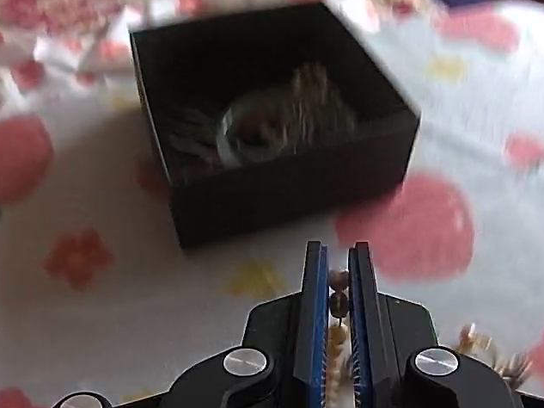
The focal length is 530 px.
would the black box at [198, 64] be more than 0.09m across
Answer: yes
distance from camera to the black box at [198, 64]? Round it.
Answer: Looks like 0.32m.
